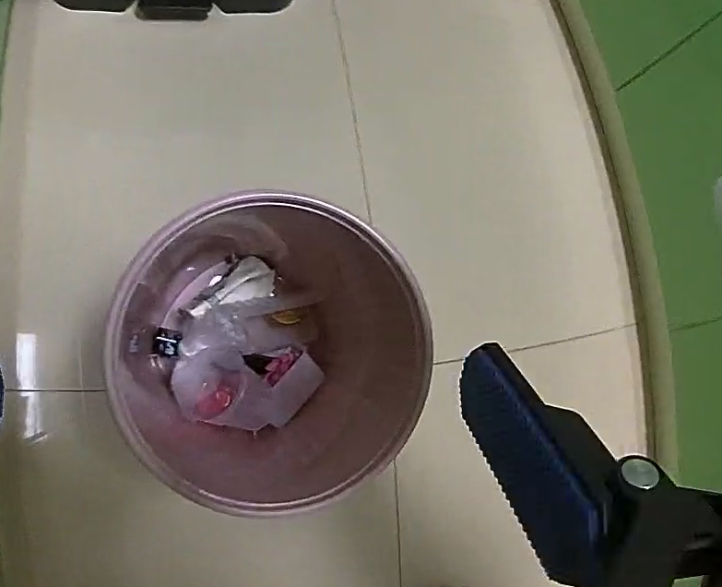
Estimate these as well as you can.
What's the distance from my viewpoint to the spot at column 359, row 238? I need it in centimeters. I'd estimate 36.8 cm.
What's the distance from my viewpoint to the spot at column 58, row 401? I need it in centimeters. I'd estimate 54.3 cm.
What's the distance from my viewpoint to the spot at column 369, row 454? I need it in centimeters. I'd estimate 37.7 cm.
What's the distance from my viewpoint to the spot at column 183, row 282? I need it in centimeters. I'd estimate 49.9 cm.
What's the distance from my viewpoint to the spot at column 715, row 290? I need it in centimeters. I'd estimate 70.9 cm.
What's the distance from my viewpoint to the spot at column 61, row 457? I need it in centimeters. I'd estimate 53.3 cm.
